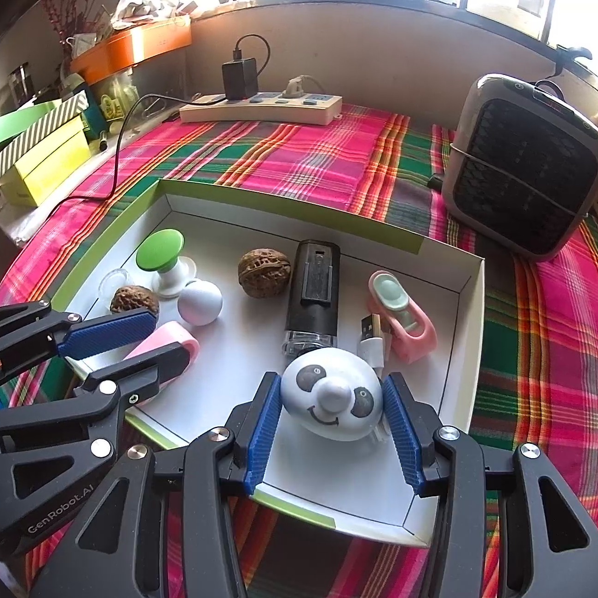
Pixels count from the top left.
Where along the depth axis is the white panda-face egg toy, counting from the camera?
104 mm
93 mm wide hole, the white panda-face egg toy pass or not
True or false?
true
